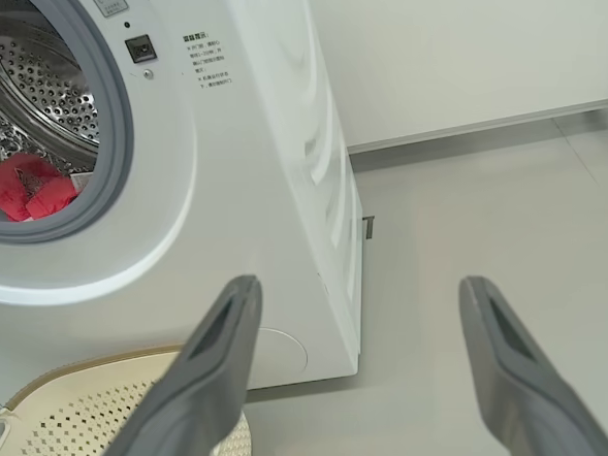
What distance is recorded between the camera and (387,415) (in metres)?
0.536

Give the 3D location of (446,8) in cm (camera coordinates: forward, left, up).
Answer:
(82.4, -23.1, 35.6)

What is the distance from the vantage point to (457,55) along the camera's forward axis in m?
0.862

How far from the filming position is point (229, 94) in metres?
0.398

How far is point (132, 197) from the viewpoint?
1.554 ft

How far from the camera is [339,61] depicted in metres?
0.886

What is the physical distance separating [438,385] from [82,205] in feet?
1.329

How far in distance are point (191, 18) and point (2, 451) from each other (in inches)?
17.73

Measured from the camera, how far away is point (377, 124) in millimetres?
941

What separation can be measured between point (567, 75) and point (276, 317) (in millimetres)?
688

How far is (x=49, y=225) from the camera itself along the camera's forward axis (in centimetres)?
50.5

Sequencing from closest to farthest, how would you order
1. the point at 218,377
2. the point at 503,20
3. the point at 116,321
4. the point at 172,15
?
the point at 218,377
the point at 172,15
the point at 116,321
the point at 503,20

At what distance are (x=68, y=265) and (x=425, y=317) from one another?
41.5 cm

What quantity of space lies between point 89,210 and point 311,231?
206 millimetres

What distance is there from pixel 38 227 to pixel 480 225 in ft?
1.924

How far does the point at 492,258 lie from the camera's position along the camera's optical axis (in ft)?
2.293

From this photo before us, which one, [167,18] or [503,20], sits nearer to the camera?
[167,18]

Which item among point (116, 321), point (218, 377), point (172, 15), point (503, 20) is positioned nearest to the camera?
point (218, 377)

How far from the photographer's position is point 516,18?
2.694ft

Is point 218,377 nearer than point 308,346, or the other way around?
point 218,377

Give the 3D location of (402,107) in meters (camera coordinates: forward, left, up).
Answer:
(0.920, -0.176, 0.216)

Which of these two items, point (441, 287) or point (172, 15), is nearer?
point (172, 15)

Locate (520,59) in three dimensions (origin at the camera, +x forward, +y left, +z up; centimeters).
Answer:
(85.4, -36.8, 28.8)
